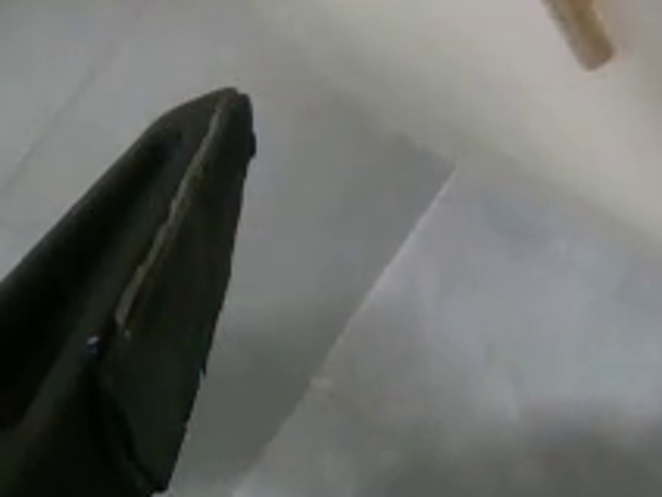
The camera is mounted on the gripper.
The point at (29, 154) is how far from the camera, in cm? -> The camera sees the point at (29, 154) at a depth of 64.2 centimeters.
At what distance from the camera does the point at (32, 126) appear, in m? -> Looking through the camera, the point at (32, 126) is about 0.631 meters away.
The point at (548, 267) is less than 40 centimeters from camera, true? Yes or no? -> No
